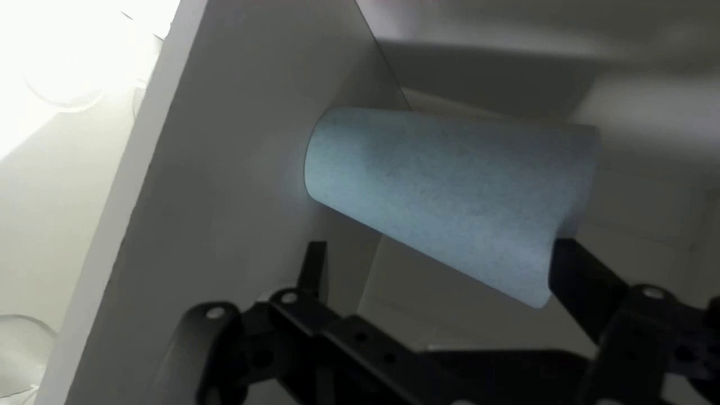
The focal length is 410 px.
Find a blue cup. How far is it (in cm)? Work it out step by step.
Pixel: (450, 197)
Opposite edges: (317, 122), (576, 222)
Apparent size = sqrt((576 - 317)^2 + (222 - 122)^2) = 278 px
Physical size ≈ 13.2 cm
Depth = focal length * physical size / apparent size = 410 * 13.2 / 278 = 19.5 cm
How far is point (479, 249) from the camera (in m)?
0.179
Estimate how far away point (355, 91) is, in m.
0.247
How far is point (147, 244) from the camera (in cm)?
13.4
